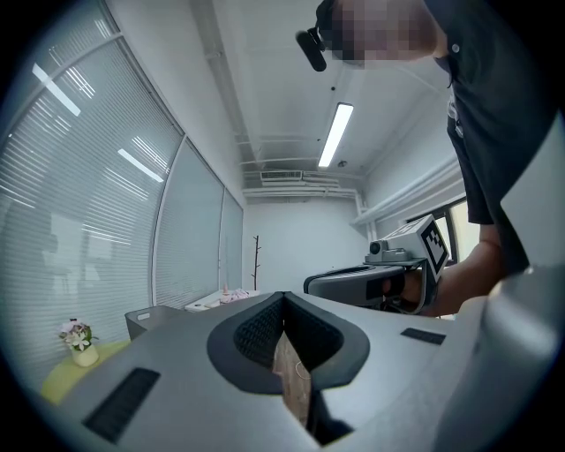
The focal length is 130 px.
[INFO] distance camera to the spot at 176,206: 0.99 metres.
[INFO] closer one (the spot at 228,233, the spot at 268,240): The spot at 228,233.
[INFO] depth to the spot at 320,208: 3.26 metres.
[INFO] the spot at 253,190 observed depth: 2.95 metres.
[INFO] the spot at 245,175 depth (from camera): 3.06 metres.
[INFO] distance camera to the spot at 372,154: 2.39 metres.
